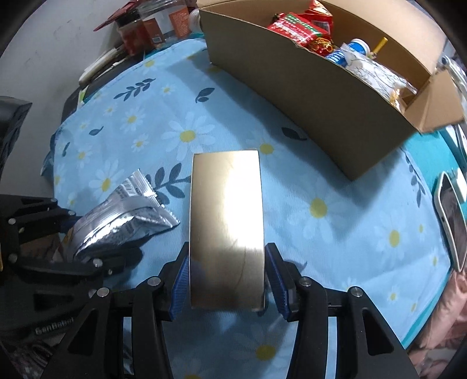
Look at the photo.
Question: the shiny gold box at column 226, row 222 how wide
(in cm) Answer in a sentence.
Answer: The real-world width of the shiny gold box at column 226, row 222 is close to 3.9 cm.

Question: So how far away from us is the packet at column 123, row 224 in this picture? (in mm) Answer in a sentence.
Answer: From where the picture was taken, the packet at column 123, row 224 is about 102 mm away.

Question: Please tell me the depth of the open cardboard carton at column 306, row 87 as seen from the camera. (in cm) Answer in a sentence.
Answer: The depth of the open cardboard carton at column 306, row 87 is 10.2 cm.

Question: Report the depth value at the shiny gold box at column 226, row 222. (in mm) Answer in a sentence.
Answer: The shiny gold box at column 226, row 222 appears at a camera distance of 92 mm.

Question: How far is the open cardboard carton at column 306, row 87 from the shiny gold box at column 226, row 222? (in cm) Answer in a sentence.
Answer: Going straight from the open cardboard carton at column 306, row 87 to the shiny gold box at column 226, row 222 covers 10.8 cm.

